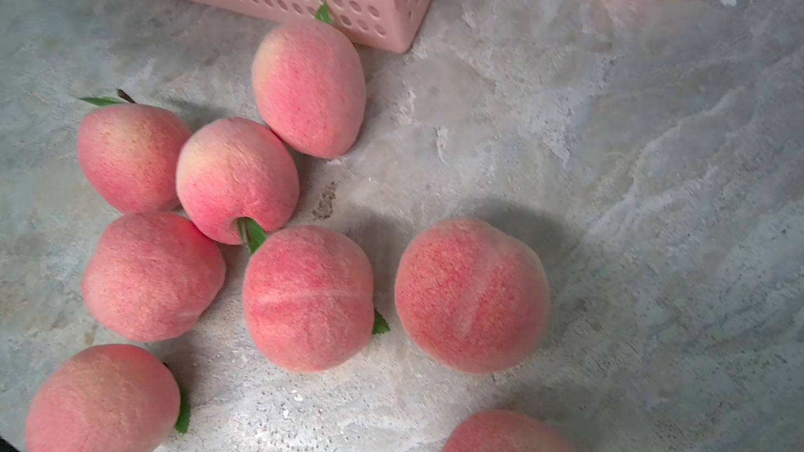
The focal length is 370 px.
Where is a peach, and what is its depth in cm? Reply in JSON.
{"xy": [471, 277], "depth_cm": 16.4}
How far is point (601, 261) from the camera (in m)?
0.221
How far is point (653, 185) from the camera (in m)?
0.222
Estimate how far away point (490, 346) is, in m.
0.166
